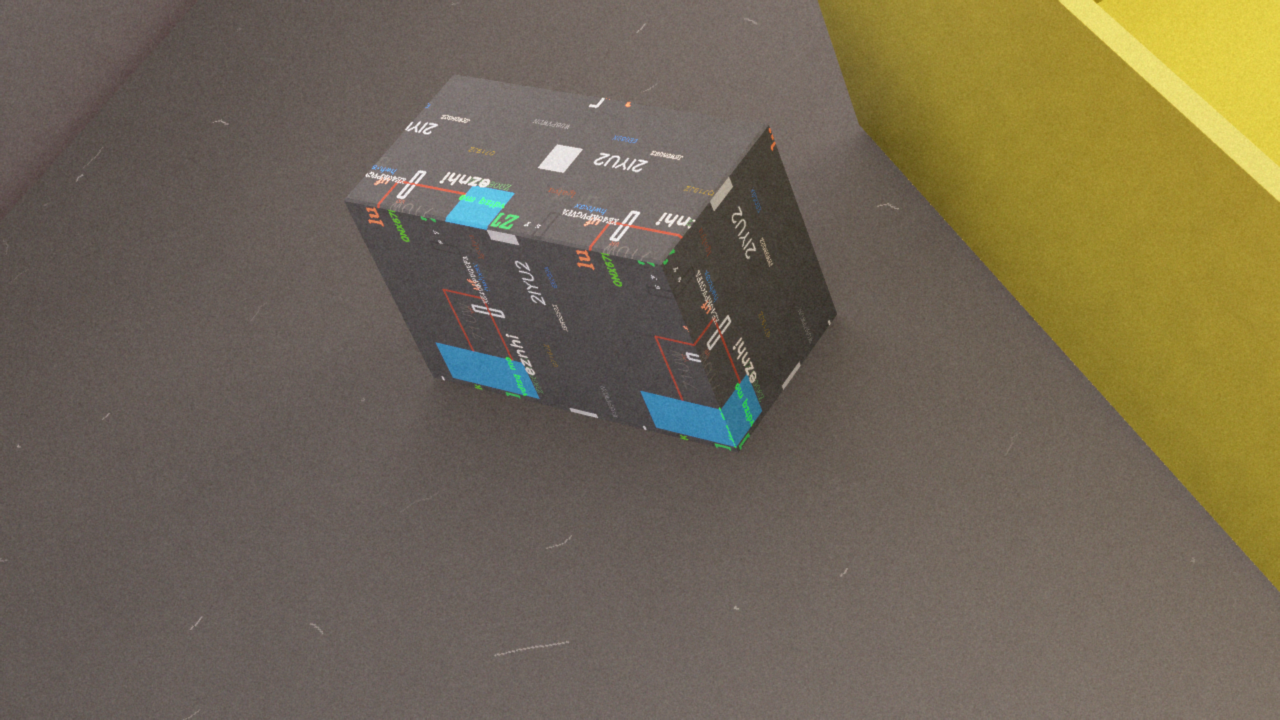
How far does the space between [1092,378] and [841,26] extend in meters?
0.15

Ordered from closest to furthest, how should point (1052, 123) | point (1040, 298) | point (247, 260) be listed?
1. point (1052, 123)
2. point (1040, 298)
3. point (247, 260)

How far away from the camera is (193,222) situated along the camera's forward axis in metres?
0.99

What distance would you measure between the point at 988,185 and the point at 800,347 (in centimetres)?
8.3

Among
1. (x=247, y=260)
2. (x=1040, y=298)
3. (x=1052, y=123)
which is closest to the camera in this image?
(x=1052, y=123)

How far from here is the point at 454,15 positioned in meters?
1.04

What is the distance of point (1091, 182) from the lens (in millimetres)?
689

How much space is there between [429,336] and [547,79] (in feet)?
0.51

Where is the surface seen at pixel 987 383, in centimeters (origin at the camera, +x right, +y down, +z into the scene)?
(10.3, 0.7, 80.6)

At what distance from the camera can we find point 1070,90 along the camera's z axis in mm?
666

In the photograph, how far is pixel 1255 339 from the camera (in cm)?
62.7

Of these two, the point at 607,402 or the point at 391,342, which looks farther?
the point at 391,342

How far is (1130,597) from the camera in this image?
2.397 ft

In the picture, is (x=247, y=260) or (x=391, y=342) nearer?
(x=391, y=342)

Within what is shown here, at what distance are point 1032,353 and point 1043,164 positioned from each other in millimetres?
101

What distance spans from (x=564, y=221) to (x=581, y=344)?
45mm

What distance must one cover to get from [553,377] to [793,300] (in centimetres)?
7.9

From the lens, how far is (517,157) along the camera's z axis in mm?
823

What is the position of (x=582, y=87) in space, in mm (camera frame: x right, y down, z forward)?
(-21, -98, 979)

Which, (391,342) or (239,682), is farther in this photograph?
(391,342)

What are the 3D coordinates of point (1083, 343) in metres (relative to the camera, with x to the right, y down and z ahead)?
(0.126, -0.005, 0.776)

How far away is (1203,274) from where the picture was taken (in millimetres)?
640

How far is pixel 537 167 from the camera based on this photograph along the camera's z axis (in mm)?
816
